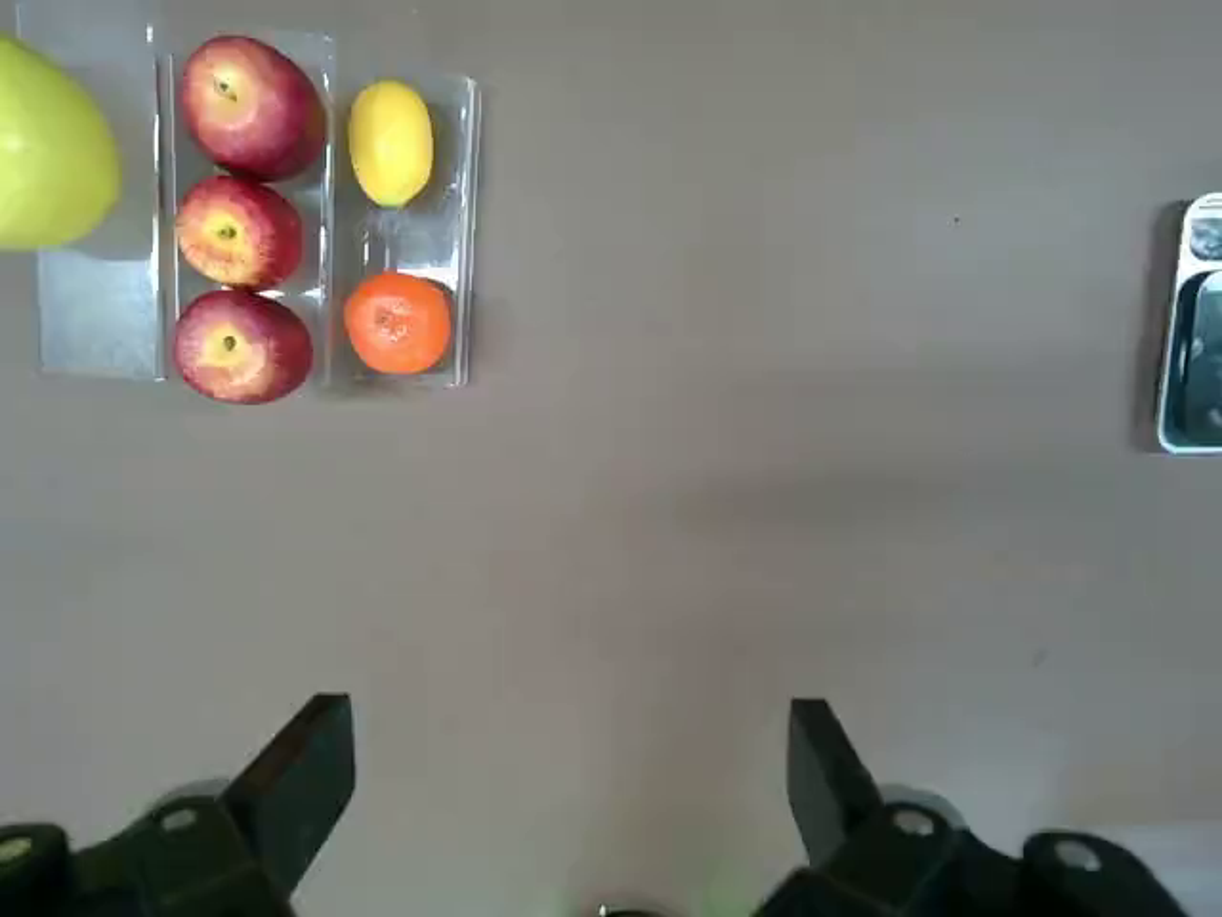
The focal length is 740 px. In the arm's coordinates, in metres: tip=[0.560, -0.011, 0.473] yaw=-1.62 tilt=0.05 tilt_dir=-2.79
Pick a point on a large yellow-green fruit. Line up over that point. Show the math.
Large yellow-green fruit: pixel (58, 142)
Going straight down, the gripper lands at: (602, 431)
Error right in the image ≈ -0.283 m
Error up in the image ≈ 0.182 m
Image right, in the arm's axes = (cos(yaw), sin(yaw)) = (cos(-1.62), sin(-1.62)) = (-0.049, -0.999)
Image up, in the arm's axes = (-sin(yaw), cos(yaw)) = (0.999, -0.049)
Move = error right · image right + error up · image up = -0.283 · (-0.049, -0.999) + 0.182 · (0.999, -0.049) = (0.196, 0.274) m
Goal = tip + move = (0.560, -0.011) + (0.196, 0.274) = (0.756, 0.263) m
Length of the move = √(0.196² + 0.274²) = 0.337 m
Lined up before moving (within 0.02 m)? 0.337 ≥ 0.02, so no
